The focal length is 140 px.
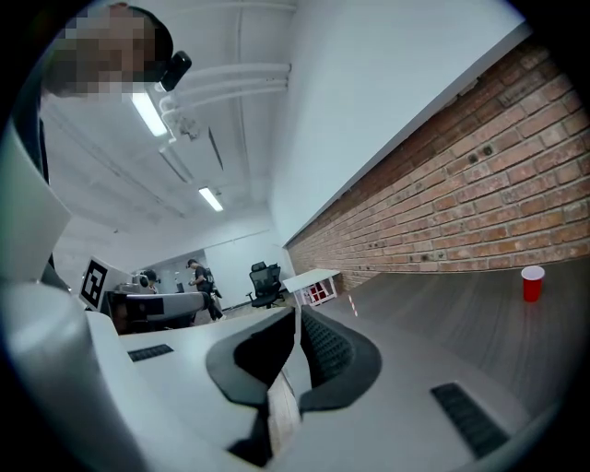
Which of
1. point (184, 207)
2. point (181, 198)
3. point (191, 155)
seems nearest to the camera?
point (191, 155)

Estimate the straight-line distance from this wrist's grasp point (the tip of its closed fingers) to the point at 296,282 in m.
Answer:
1.74

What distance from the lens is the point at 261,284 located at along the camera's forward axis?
309.0 centimetres

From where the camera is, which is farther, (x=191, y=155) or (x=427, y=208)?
(x=191, y=155)

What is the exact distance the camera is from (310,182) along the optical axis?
1410 millimetres

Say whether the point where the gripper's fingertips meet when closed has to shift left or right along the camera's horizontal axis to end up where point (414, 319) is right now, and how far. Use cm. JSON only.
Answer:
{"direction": "right", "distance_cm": 40.5}

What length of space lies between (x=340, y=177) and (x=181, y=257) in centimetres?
549.4

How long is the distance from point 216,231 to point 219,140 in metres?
3.12

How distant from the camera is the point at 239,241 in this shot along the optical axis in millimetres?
4469

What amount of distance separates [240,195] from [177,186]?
1.86 m

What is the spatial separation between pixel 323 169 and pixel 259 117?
162.5 cm

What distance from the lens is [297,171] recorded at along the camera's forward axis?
1.64 m

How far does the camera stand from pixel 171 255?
152.74 inches

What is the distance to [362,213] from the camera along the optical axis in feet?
3.33

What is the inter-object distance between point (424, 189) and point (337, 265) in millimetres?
1244

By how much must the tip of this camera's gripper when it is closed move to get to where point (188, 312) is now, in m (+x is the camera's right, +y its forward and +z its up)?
(-0.123, 0.024, -0.039)

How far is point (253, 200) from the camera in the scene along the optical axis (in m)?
4.68

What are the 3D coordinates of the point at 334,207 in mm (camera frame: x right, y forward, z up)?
(369, 1380, 284)

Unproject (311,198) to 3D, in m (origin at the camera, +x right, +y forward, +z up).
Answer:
(0.147, 1.510, 0.411)

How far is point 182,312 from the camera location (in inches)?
4.95

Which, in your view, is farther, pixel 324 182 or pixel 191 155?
pixel 191 155

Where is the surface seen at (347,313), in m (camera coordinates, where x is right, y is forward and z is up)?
(0.233, 0.594, -0.368)

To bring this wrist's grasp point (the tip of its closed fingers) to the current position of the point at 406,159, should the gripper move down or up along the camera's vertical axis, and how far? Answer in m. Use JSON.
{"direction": "up", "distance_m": 0.453}

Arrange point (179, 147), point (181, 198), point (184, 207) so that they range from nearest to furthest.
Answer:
point (179, 147), point (181, 198), point (184, 207)

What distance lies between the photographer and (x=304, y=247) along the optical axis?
2.75 meters

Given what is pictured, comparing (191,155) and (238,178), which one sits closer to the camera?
(191,155)

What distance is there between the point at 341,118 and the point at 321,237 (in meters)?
1.40
